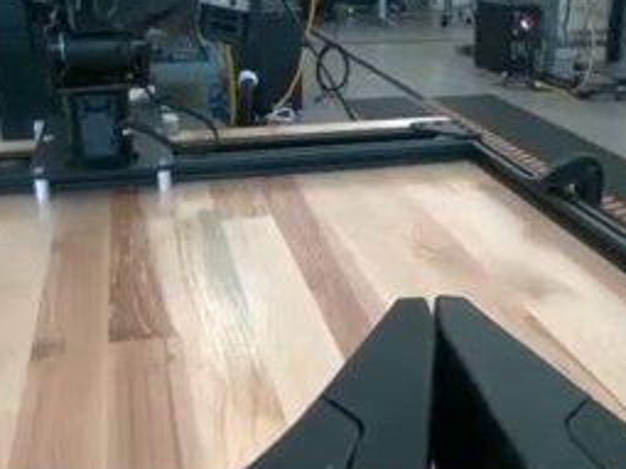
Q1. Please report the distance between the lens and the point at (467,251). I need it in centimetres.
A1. 59.9 cm

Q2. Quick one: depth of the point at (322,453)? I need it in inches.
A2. 2.5 in

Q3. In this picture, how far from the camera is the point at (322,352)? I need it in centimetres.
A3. 46.1 cm

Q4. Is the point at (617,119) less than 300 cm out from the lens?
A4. no

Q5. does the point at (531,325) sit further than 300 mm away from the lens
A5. yes

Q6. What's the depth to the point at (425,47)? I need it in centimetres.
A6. 564.4 cm

